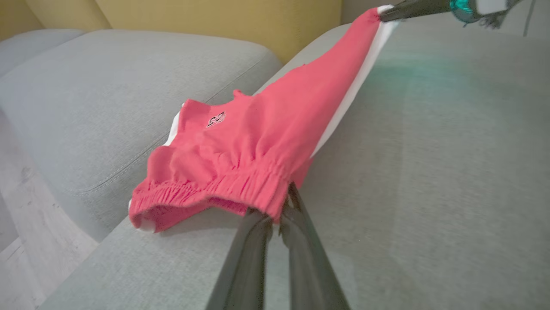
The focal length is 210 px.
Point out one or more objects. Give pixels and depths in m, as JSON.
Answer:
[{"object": "grey sofa cushion", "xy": [451, 172], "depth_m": 0.178}]

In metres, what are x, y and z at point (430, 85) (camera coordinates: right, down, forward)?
(0.199, -0.101, 0.262)

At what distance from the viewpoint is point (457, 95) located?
0.243m

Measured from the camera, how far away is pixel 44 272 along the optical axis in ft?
1.921

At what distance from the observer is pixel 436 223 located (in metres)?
0.153

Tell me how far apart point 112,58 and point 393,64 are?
70.1 cm

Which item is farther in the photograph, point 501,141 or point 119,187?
point 119,187

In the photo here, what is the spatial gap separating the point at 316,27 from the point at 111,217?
661 mm

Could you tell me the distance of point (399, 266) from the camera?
14.0cm

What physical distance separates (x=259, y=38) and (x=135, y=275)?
0.641 m

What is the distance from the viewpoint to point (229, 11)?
1.974 ft

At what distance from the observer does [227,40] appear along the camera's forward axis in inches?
23.01

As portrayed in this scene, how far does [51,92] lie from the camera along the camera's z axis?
19.56 inches

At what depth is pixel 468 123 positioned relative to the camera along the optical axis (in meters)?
0.212

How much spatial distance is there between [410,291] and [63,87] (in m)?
0.768

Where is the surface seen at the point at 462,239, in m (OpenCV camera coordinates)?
(0.134, 0.053, 0.144)

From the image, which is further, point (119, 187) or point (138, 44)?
point (138, 44)
